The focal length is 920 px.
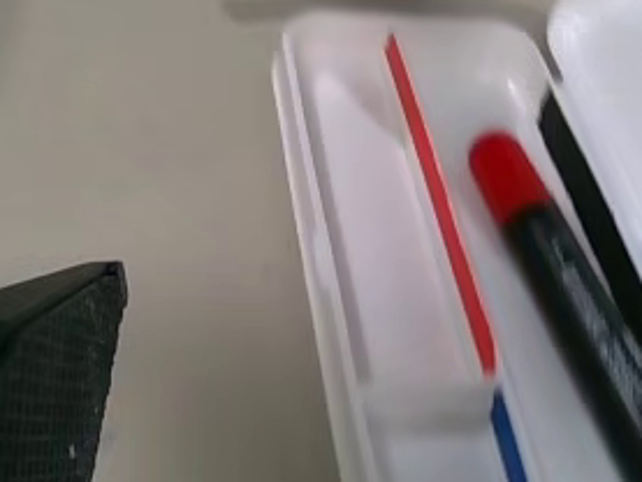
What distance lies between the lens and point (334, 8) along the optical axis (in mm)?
329

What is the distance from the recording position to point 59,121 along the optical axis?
27.7 cm

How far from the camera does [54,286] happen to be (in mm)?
91

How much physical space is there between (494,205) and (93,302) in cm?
18.2

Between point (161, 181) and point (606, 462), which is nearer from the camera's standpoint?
point (606, 462)

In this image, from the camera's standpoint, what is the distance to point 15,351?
75 millimetres

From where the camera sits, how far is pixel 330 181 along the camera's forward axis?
0.877 ft

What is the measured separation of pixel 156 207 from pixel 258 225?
29mm

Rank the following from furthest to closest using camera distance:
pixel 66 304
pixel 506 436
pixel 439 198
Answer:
pixel 439 198 → pixel 506 436 → pixel 66 304

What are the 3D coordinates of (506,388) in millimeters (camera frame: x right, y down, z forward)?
(45, 36, 221)

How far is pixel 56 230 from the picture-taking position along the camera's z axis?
0.826 ft

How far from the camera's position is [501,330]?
0.24 meters

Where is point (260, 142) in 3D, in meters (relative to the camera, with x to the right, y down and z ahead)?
(-0.018, -0.030, 0.282)

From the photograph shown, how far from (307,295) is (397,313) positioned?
2.5 centimetres

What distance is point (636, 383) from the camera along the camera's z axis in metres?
0.22

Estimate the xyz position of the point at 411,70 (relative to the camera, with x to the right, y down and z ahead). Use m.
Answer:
(0.030, -0.056, 0.297)

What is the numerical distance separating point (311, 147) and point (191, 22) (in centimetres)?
7.5

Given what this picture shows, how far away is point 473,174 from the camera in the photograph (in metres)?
0.27

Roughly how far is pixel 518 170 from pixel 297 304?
0.07 meters

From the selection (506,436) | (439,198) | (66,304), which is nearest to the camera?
(66,304)

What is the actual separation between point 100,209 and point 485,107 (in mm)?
128

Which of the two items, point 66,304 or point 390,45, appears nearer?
point 66,304

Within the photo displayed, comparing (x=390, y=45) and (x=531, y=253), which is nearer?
(x=531, y=253)
